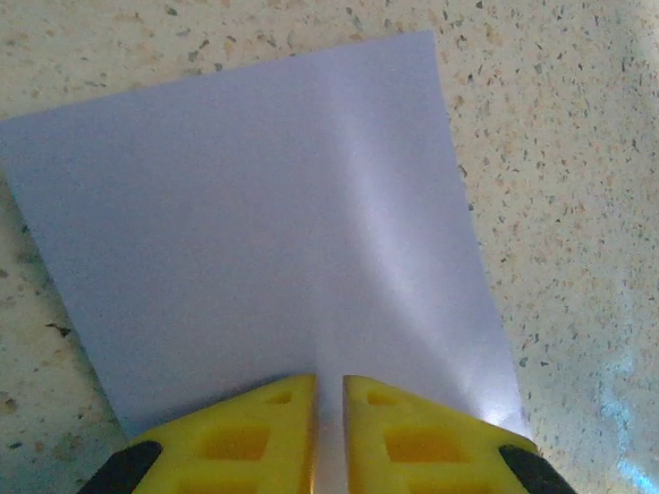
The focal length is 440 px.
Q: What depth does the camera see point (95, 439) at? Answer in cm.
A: Close to 7.3 centimetres.
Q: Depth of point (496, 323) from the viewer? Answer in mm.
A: Depth: 129 millimetres.
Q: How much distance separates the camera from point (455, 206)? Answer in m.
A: Close to 0.114 metres.
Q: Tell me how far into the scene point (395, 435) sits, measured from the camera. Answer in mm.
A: Roughly 71 millimetres from the viewpoint.
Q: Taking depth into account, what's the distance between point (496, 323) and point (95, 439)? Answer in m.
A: Close to 0.104 metres.
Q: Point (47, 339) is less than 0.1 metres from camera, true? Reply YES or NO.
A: YES
